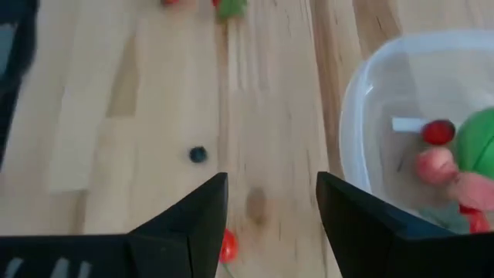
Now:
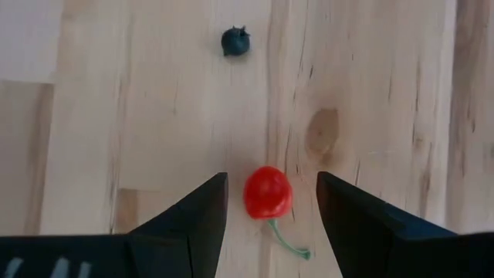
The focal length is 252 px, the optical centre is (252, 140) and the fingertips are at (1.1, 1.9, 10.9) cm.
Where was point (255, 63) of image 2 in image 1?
[211, 165]
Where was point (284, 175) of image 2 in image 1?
[234, 233]
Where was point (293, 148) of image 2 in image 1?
[238, 215]
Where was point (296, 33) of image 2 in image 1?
[234, 145]
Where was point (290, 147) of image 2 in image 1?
[236, 215]
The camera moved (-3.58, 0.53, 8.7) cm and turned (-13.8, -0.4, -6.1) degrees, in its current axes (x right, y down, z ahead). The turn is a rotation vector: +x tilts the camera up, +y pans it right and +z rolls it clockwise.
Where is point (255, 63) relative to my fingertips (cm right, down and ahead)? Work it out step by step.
In image 1: (211, 165)
Lens distortion: small
With the camera's turn undone = (211, 165) rotated by (13.8, 0.4, 6.1) degrees = (213, 100)
Parallax in x = 213 - 255 = -42 px
Pixels from centre = 213 - 252 = -39 px
Depth = (focal length · move right - pixels from centre · move ahead) / parallax = (252 · (-3.58) - (-39) · 8.7) / (-42) = (-902.16 - (-339.3)) / (-42) = -562.86 / (-42) = 13.4 cm
Right of the camera = (x - centre x) · depth / focal length = (255 - 252) · 13.4 / 252 = 0.2 cm
Down from the camera = (y - centre y) · depth / focal length = (63 - 140) · 13.4 / 252 = -4.1 cm
From the fingertips = (right, down, depth) - fingertips = (0.2, -4.1, 13.4) - (1.1, 1.9, 10.9) = (-0.9, -6.0, 2.5) cm
Would closing now pinch that exact spot? no
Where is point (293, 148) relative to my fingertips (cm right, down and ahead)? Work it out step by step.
In image 1: (238, 215)
Lens distortion: small
With the camera's turn undone = (238, 215) rotated by (13.8, 0.4, 6.1) degrees = (236, 151)
Parallax in x = 236 - 293 = -57 px
Pixels from centre = 236 - 252 = -16 px
Depth = (focal length · move right - pixels from centre · move ahead) / parallax = (252 · (-3.58) - (-16) · 8.7) / (-57) = (-902.16 - (-139.2)) / (-57) = -762.96 / (-57) = 13.4 cm
Right of the camera = (x - centre x) · depth / focal length = (293 - 252) · 13.4 / 252 = 2.2 cm
Down from the camera = (y - centre y) · depth / focal length = (148 - 140) · 13.4 / 252 = 0.4 cm
From the fingertips = (right, down, depth) - fingertips = (2.2, 0.4, 13.4) - (1.1, 1.9, 10.9) = (1.1, -1.5, 2.5) cm
Would closing now pinch that exact spot? no
